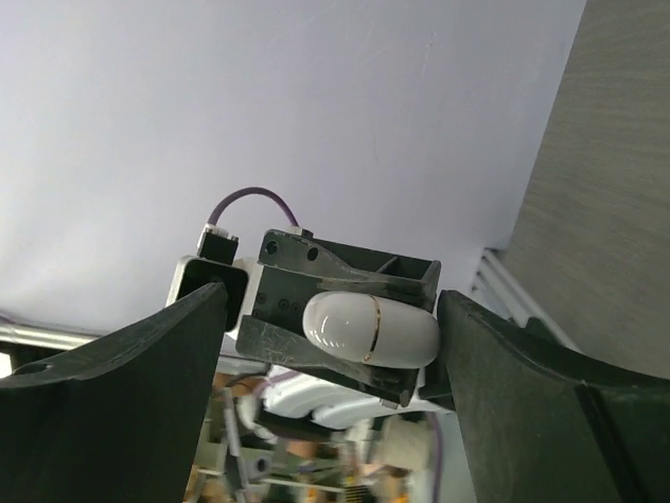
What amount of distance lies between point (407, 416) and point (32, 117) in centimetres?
82.4

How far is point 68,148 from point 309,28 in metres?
0.414

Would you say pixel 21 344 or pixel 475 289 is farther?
pixel 21 344

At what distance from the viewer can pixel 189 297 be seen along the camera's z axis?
0.130 m

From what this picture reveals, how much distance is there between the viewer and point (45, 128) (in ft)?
2.078

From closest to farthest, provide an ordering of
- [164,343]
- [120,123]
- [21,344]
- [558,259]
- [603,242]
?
[164,343] → [603,242] → [558,259] → [120,123] → [21,344]

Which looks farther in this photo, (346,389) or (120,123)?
(120,123)

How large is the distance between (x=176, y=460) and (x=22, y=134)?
72.8 centimetres

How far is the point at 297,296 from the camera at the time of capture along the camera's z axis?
234 millimetres

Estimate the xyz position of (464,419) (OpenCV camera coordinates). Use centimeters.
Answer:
(3.7, 4.8, 11.9)

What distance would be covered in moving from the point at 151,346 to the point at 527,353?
82 millimetres

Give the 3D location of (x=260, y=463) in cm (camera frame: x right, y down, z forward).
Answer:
(-14.9, 42.2, 82.4)

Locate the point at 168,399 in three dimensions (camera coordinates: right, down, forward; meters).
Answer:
(-0.041, 0.036, 0.102)

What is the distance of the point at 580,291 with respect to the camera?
42.7 cm

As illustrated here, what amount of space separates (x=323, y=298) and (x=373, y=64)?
546 millimetres

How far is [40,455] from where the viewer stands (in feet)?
0.199

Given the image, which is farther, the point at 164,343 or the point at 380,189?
the point at 380,189

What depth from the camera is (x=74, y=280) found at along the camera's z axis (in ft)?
2.403

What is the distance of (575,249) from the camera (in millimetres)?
448

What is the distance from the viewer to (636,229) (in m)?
0.363

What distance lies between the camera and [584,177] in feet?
1.479

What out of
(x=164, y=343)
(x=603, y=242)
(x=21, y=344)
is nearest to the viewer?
(x=164, y=343)

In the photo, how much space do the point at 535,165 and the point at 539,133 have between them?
0.097m
